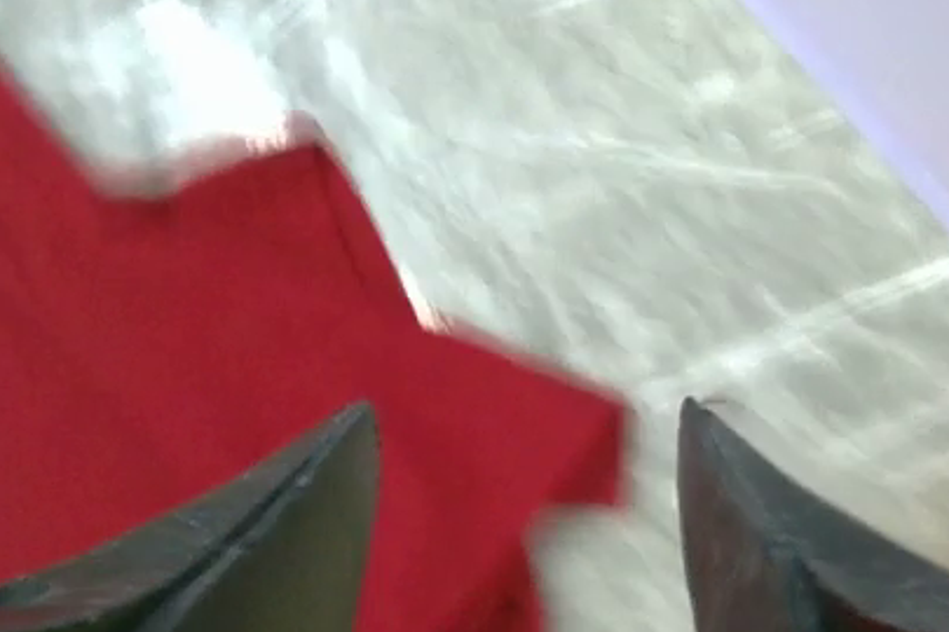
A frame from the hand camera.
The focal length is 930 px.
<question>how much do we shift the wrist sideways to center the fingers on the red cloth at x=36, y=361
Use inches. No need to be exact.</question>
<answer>Left 7 inches.</answer>
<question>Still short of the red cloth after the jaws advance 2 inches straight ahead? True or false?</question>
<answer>True.</answer>
